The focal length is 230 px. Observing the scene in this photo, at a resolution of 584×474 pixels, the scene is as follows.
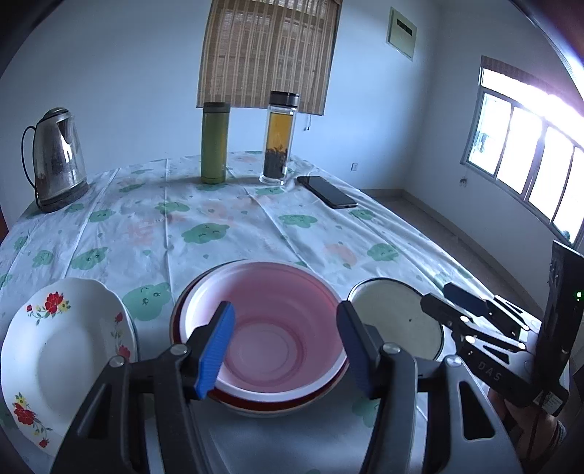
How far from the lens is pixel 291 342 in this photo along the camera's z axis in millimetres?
183

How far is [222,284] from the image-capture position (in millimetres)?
173

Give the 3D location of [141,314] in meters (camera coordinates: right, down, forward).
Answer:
(-0.147, 0.067, 0.187)

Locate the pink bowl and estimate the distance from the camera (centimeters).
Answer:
(274, 328), 19.1 centimeters

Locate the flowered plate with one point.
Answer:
[66,350]

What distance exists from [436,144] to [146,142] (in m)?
3.46

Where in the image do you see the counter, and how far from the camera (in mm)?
(256, 219), 365 mm

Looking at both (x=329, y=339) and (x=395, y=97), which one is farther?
(x=395, y=97)

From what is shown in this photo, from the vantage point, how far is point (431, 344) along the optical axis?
166 millimetres

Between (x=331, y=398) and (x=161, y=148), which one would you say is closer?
(x=331, y=398)

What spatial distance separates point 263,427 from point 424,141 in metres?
3.61

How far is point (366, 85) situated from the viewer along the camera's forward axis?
1.80 metres

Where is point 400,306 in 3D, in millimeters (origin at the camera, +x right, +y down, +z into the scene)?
(121, 59, 208)

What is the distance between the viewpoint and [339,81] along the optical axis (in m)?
1.69

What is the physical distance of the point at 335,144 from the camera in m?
2.13

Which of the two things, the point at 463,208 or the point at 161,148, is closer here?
the point at 161,148

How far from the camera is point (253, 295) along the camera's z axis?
0.617ft

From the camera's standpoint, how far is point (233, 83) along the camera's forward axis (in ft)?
4.52

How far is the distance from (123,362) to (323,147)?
92.66 inches

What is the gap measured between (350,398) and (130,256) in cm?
30.9
